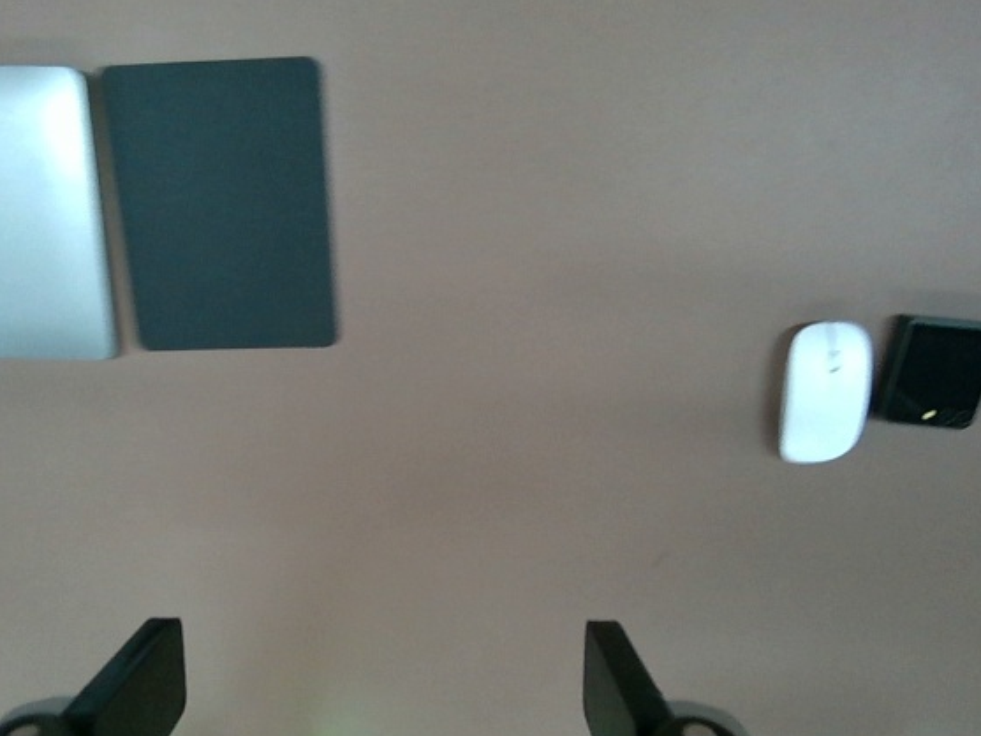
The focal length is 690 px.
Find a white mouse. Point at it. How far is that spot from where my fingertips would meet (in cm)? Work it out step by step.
Where the fingertips would meet: at (383, 656), depth: about 16.4 cm
White mouse: at (826, 400), depth: about 51.4 cm
Forward = object depth - fingertip depth = 51.4 - 16.4 = 35.0 cm
Right of the fingertips: about 31.4 cm
Down from the fingertips: about -6.1 cm
Distance = sqrt(forward^2 + right^2 + down^2) = sqrt(35.0^2 + 31.4^2 + (-6.1)^2) = 47.4 cm
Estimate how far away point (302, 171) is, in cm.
49.7
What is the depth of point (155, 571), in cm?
59.9
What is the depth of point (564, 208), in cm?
50.0
